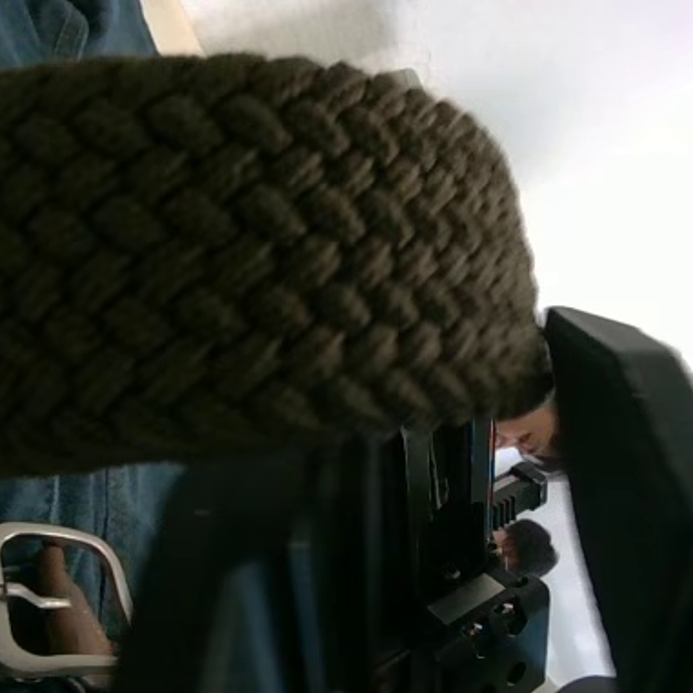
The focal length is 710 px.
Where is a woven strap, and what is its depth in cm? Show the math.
Position in the image: (90, 266)
Edge pixels: (138, 60), (184, 457)
Size in the image = √((184 − 138)² + (457 − 60)²) = 400 px
Real size ≈ 3.4 cm
Depth = focal length × real size / size in the image = 710 × 3.4 / 400 = 6.0 cm
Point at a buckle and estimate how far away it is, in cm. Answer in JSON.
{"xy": [11, 657], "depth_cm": 14.6}
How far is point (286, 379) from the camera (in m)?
0.06
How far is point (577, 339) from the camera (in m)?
0.08
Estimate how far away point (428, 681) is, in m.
0.13
